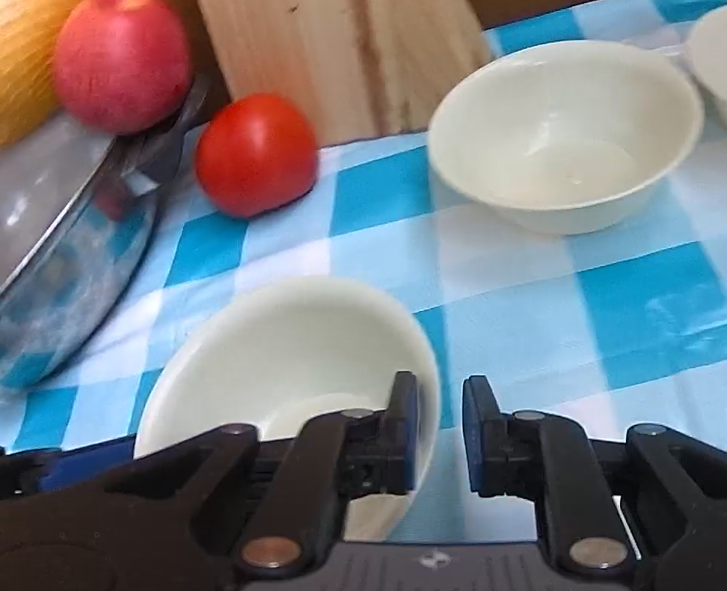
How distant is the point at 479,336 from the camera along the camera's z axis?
0.218m

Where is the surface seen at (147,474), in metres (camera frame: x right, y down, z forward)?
(-0.035, 0.028, 0.081)

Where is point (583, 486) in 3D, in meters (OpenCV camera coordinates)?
(0.030, 0.027, 0.070)

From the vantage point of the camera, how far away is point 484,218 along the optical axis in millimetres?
253

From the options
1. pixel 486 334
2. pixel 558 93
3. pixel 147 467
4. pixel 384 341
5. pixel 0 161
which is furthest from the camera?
pixel 0 161

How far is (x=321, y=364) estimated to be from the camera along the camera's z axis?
0.651 feet

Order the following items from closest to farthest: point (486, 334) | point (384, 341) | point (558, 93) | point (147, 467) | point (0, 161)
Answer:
point (147, 467)
point (384, 341)
point (486, 334)
point (558, 93)
point (0, 161)

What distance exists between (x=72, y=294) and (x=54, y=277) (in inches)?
0.70

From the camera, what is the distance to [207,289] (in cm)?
30.4

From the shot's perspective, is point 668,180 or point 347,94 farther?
point 347,94

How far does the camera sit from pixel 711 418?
0.519ft

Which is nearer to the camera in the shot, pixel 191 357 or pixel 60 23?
pixel 191 357

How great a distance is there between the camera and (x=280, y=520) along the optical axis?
0.218 feet

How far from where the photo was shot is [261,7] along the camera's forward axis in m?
0.267

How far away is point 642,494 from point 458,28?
27.6 centimetres

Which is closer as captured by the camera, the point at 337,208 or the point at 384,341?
the point at 384,341

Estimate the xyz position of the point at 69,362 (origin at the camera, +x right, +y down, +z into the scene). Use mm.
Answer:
(-189, 45, 320)

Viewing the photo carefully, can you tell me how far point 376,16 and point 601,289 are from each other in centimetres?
17.4

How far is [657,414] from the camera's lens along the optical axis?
0.169 m

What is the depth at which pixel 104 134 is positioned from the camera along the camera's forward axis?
0.935 ft

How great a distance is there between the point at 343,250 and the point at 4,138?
9.48 inches

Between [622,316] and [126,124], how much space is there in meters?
0.258

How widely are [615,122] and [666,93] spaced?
3.2 cm
